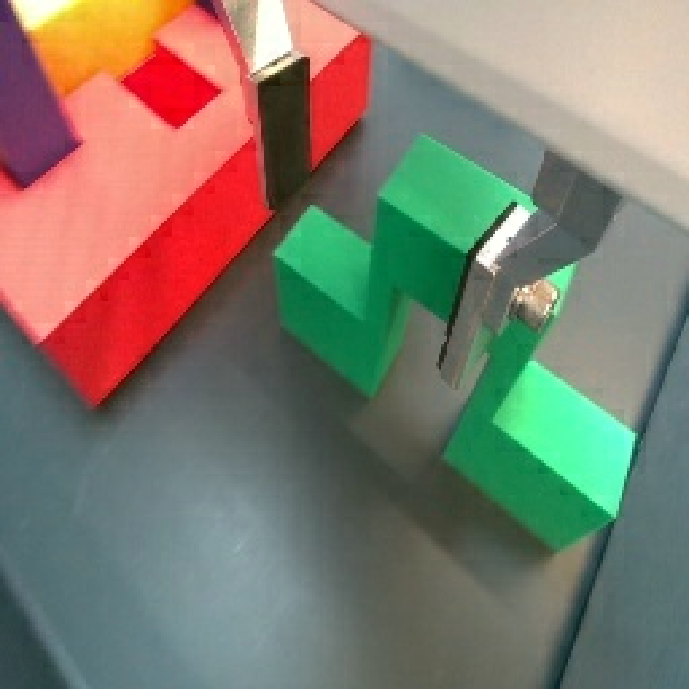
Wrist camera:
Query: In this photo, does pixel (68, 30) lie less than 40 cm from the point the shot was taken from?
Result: yes
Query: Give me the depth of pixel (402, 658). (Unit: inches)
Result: 6.7 in
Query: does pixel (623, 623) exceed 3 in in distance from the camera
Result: yes
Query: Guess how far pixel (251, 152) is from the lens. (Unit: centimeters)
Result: 22.0 cm
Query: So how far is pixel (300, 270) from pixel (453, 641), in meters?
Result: 0.136 m
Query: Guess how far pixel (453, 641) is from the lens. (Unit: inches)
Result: 6.8 in
